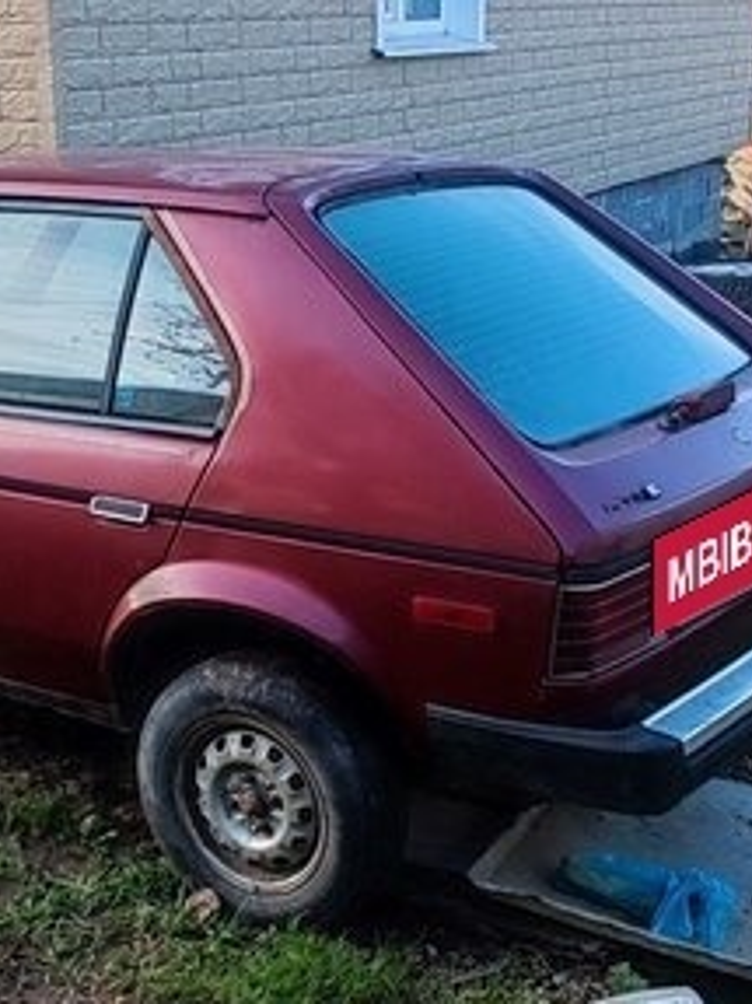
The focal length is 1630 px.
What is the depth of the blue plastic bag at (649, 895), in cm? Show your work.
Opposite edges: (557, 873), (739, 917)
Real span ≈ 37.0 cm
Span in the image = sqrt((739 - 557)^2 + (917 - 873)^2) = 187 px
Distance from the camera = focal length * real span / span in the image = 1630 * 37.0 / 187 = 322.5 cm
